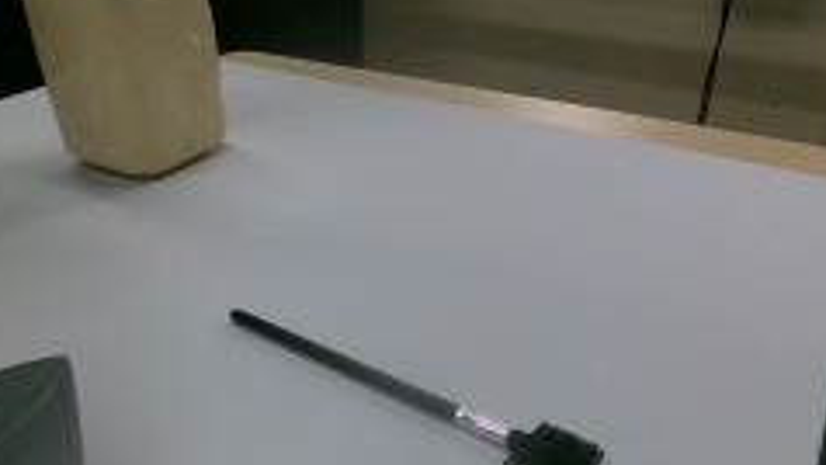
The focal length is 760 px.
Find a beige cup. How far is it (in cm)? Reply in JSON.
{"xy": [116, 8], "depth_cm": 39.1}
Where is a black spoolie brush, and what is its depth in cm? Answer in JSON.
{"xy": [553, 456], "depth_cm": 23.4}
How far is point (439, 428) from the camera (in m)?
0.25
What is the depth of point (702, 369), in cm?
27.1
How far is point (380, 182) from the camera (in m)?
0.43
